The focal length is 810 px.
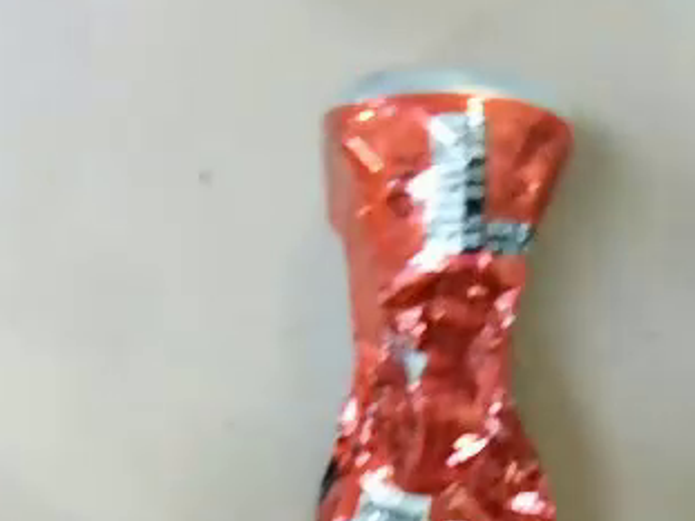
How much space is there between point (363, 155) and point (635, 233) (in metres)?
0.07

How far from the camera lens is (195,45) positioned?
213 millimetres

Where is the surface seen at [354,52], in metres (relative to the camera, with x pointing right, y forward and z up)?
(0.001, 0.197, 0.051)

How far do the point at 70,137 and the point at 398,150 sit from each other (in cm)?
12.7

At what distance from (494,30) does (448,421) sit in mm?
95

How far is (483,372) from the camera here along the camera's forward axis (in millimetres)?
136

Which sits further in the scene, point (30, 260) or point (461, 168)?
point (30, 260)

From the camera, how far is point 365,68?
0.642 feet

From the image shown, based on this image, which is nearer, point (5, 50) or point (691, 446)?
point (691, 446)

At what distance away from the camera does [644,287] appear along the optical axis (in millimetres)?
170

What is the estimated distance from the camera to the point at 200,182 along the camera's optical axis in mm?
210

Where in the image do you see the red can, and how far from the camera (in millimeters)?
[430,441], 140 millimeters

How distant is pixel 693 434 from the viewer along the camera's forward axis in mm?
164

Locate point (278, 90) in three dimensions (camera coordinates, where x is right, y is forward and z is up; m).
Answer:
(-0.018, 0.203, 0.043)

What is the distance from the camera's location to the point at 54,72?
230 mm

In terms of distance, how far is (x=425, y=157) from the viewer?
0.13 meters

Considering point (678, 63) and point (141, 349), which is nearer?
point (678, 63)

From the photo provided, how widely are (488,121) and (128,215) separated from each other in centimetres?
11.7
